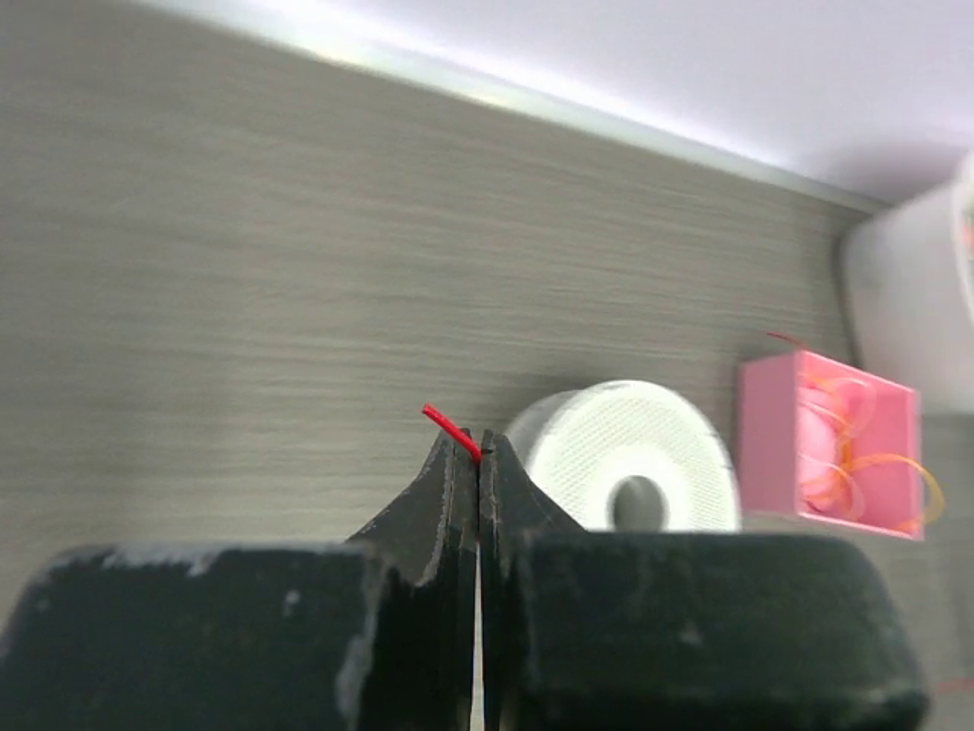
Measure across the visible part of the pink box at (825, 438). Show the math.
True size ≈ 18.4 cm
Edge pixels: (738, 423), (918, 455)
Size in the image = √((918 - 738)² + (455 - 423)²) = 183 px
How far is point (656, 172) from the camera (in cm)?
59.8
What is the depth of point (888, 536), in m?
0.663
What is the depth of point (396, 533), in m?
0.082
